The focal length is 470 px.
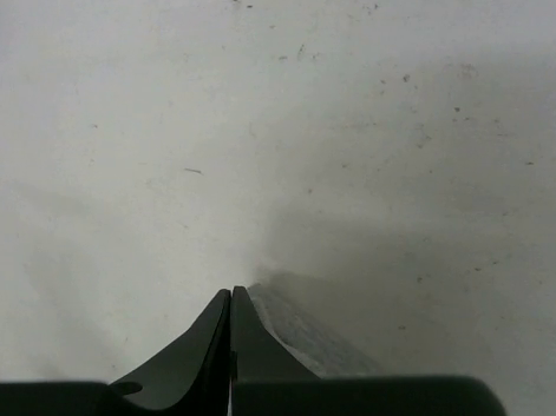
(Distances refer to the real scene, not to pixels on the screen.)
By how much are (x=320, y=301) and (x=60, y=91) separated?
18.6 centimetres

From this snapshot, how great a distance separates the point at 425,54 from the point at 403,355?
0.08 meters

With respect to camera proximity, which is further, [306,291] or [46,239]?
[46,239]

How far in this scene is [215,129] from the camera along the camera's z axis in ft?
0.57

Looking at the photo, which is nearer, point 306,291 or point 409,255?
point 409,255

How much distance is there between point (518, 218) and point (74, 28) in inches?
8.41

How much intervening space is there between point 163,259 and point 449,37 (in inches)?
5.76

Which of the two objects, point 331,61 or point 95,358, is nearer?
point 331,61

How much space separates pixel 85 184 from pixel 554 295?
0.714 feet

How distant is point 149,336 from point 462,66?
0.18 meters

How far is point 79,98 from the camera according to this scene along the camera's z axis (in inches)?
9.24

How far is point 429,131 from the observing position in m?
0.12

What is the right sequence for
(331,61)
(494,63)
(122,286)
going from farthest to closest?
(122,286), (331,61), (494,63)

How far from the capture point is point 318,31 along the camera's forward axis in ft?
0.46

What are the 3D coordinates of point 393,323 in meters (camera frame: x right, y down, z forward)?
(0.034, 0.034, 0.138)

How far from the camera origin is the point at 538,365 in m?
0.12

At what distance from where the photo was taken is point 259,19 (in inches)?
6.05

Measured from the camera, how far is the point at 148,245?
21.5 cm

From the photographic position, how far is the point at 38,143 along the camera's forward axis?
0.899ft

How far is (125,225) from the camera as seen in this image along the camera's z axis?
0.738 ft

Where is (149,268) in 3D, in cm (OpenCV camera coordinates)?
(-6.2, 2.9, 21.8)

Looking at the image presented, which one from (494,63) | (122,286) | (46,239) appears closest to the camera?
(494,63)

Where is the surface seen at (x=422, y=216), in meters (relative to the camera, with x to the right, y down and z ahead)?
(0.039, 0.002, 0.128)
